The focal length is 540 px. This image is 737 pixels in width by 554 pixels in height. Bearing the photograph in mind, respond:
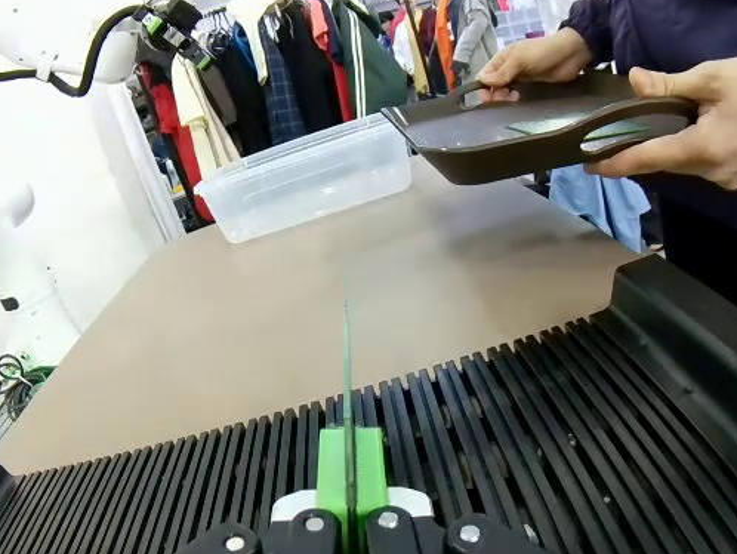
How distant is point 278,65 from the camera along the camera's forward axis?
1806 millimetres

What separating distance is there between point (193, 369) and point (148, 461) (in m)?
0.151

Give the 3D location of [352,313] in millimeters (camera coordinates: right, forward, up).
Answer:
(-13, 440, -30)

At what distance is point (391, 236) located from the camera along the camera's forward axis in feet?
1.971

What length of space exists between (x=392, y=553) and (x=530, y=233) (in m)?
0.430

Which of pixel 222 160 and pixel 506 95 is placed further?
pixel 222 160

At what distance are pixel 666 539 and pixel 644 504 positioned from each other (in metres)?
0.019

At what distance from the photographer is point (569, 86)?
0.588 m

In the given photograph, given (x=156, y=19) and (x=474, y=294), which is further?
(x=156, y=19)

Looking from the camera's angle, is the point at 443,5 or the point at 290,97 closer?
the point at 290,97

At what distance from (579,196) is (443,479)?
5.890ft

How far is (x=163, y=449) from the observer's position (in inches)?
11.37

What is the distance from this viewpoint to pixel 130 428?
0.359 meters

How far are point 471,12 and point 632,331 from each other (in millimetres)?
3129

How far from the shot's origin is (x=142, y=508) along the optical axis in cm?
24.0

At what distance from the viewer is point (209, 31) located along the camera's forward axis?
185.9cm

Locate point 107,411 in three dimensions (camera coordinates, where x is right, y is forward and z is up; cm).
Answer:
(-21.9, 40.1, -11.1)

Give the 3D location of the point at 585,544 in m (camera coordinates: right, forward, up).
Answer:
(0.077, 0.160, -0.092)

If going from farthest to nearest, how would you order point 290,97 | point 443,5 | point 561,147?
1. point 443,5
2. point 290,97
3. point 561,147

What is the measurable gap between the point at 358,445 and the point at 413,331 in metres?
0.244

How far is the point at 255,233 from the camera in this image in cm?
77.9

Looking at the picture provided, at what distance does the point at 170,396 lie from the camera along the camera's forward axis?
15.37 inches

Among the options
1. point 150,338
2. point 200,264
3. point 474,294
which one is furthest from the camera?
point 200,264
